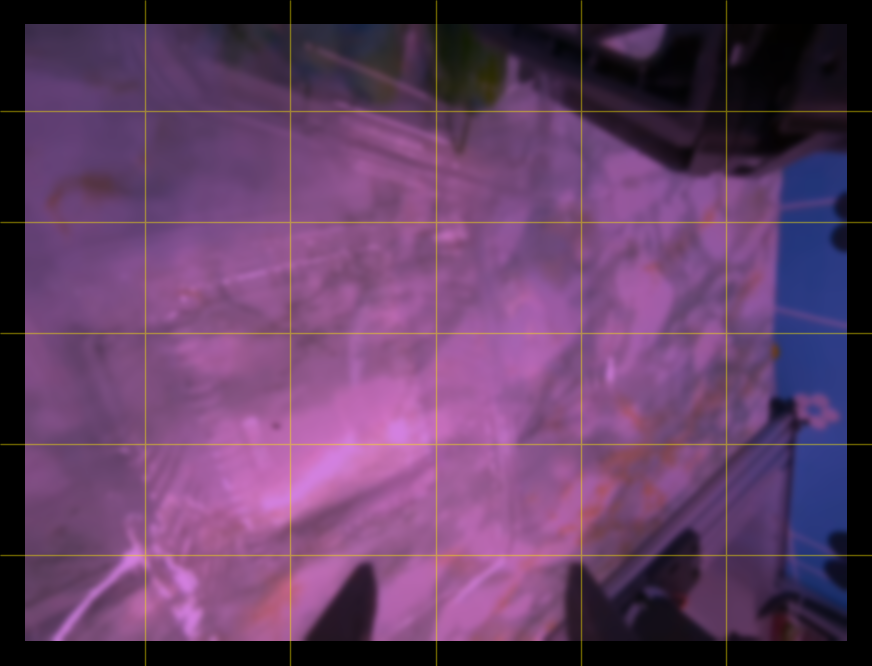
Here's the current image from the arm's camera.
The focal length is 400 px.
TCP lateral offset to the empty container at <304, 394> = Left by 7 cm
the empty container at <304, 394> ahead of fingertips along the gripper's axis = 10 cm
